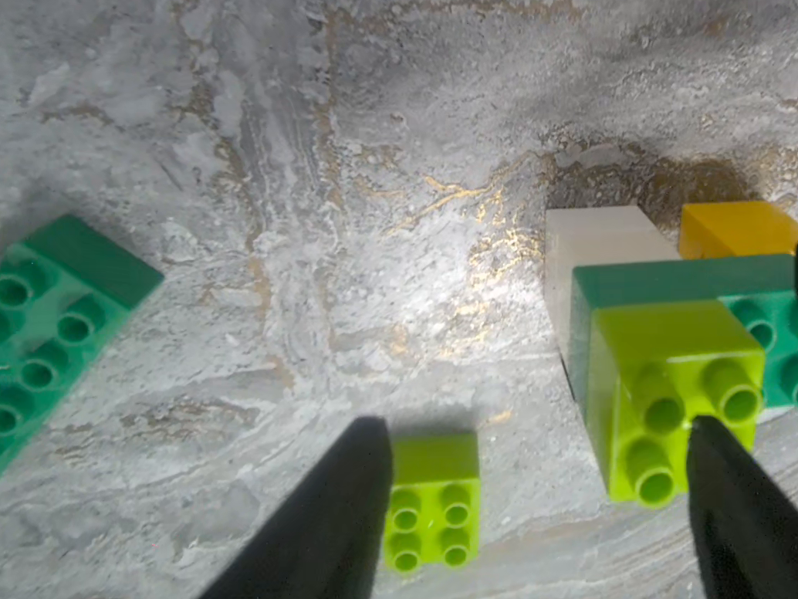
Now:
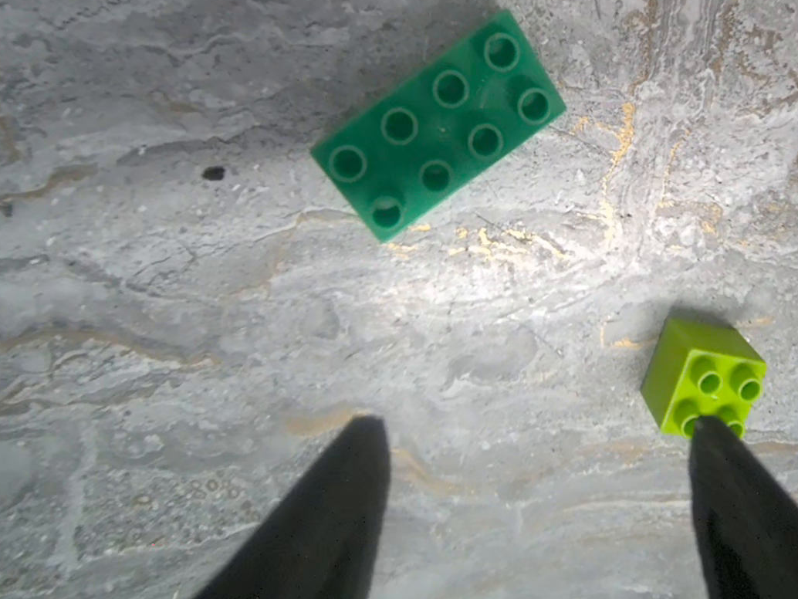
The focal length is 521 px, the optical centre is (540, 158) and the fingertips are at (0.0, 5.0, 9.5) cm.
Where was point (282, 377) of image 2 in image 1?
[5, 588]
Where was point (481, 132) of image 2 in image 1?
[29, 367]
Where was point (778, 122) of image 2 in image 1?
[433, 229]
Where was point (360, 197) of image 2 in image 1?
out of view
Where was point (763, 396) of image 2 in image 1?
[519, 494]
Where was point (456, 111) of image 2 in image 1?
out of view
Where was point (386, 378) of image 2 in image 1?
[111, 565]
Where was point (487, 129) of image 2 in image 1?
[34, 364]
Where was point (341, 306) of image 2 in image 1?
[35, 515]
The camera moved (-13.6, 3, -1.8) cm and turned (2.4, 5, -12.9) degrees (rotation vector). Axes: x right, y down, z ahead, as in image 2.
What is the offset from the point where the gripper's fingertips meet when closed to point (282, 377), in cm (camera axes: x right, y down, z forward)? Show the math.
Match in image 1: (5, 588)
Lens distortion: small
With the camera's turn undone = (5, 588) rotated by (-2.4, -5, 12.9) degrees = (-222, 521)
Disparity in x = -222 − 282 = -504 px
Pixels from centre = -222 − 540 = -762 px
Depth = (focal length × move right − pixels from centre × move ahead) ÷ disparity = (521 × (-13.6) − (-762) × (-1.8)) ÷ (-504) = (-7085.6 − 1371.6) ÷ (-504) = -8457.2 ÷ (-504) = 16.8 cm
Right of the camera ≈ -8.3 cm
Down from the camera ≈ 6.6 cm
From the fingertips = (right, down, depth) − fingertips = (-8.3, 6.6, 16.8) − (0.0, 5.0, 9.5) = (-8.3, 1.6, 7.3) cm
Between the fingers? no
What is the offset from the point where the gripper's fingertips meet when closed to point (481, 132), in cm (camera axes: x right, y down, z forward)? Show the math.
Match in image 1: (29, 367)
Lens distortion: small
With the camera's turn undone = (29, 367) rotated by (-2.4, -5, 12.9) degrees = (-119, 276)
Disparity in x = -119 − 481 = -600 px
Pixels from centre = -119 − 540 = -659 px
Depth = (focal length × move right − pixels from centre × move ahead) ÷ disparity = (521 × (-13.6) − (-659) × (-1.8)) ÷ (-600) = (-7085.6 − 1186.2) ÷ (-600) = -8271.8 ÷ (-600) = 13.8 cm
Right of the camera = (x − centre x) × depth ÷ focal length = (481 − 540) × 13.8 ÷ 521 = -1.6 cm
Down from the camera = (y − centre y) × depth ÷ focal length = (132 − 158) × 13.8 ÷ 521 = -0.7 cm
From the fingertips = (right, down, depth) − fingertips = (-1.6, -0.7, 13.8) − (0.0, 5.0, 9.5) = (-1.6, -5.7, 4.3) cm
Between the fingers? no
